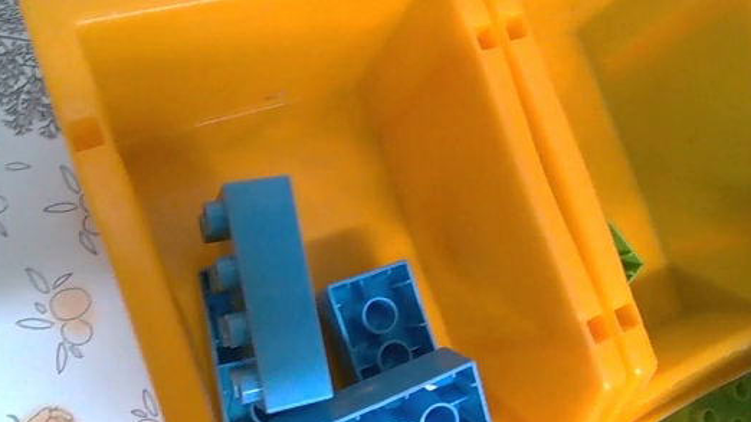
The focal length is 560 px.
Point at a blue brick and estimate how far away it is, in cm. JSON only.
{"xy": [376, 310], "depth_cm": 19.7}
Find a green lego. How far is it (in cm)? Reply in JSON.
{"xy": [744, 414], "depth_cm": 24.3}
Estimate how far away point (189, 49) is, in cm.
15.3
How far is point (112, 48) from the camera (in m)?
0.140
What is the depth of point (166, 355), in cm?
12.5
